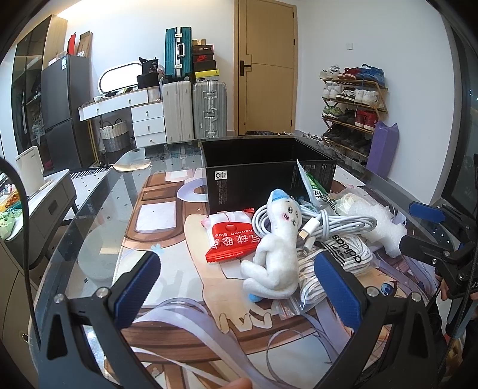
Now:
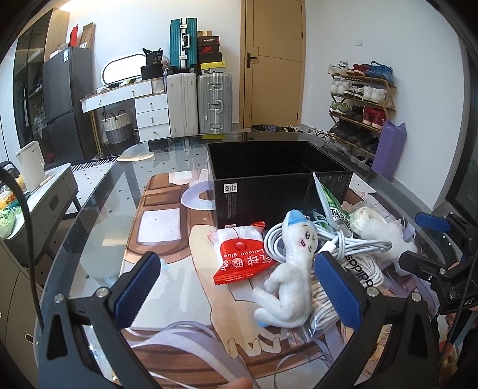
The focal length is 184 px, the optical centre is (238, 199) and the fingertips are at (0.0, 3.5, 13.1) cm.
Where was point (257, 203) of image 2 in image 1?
[247, 191]
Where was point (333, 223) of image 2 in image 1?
[316, 203]
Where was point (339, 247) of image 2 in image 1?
[323, 224]
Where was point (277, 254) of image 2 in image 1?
[264, 231]
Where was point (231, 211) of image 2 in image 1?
[222, 197]
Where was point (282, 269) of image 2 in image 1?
[267, 239]
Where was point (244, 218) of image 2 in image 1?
[235, 205]
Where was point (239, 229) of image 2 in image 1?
[230, 214]
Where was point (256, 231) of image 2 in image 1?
[245, 215]
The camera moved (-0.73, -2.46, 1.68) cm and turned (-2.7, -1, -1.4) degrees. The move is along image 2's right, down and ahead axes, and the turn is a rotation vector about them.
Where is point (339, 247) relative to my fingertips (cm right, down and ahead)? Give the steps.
Same point in image 1: (323, 224)
Lens distortion: too large to triangulate
Depth ≈ 13.8 cm
Right of the camera ≈ 8.7 cm
Down from the camera ≈ 4.2 cm
From the fingertips = (right, down, depth) - fingertips = (8.7, 4.2, 13.8) - (0.0, 3.5, 13.1) = (8.7, 0.7, 0.7) cm
Between the fingers? no
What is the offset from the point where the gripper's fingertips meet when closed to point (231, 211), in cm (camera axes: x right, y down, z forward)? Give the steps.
Same point in image 1: (222, 197)
Lens distortion: small
Corrected for the turn = (222, 197) rotated by (2.7, 1, 1.4) degrees = (225, 188)
Disparity in y = 188 - 211 = -23 px
Pixels from centre = 188 - 199 = -11 px
Depth = (focal length · move down - pixels from centre · move ahead) / disparity = (184 · (-2.46) - (-11) · 1.68) / (-23) = (-452.64 - (-18.48)) / (-23) = -434.16 / (-23) = 18.9 cm
Right of the camera = (x - centre x) · depth / focal length = (231 - 238) · 18.9 / 184 = -0.7 cm
Down from the camera = (y - centre y) · depth / focal length = (211 - 199) · 18.9 / 184 = 1.2 cm
From the fingertips = (right, down, depth) - fingertips = (-0.7, 1.2, 18.9) - (0.0, 3.5, 13.1) = (-0.7, -2.3, 5.8) cm
Between the fingers? no
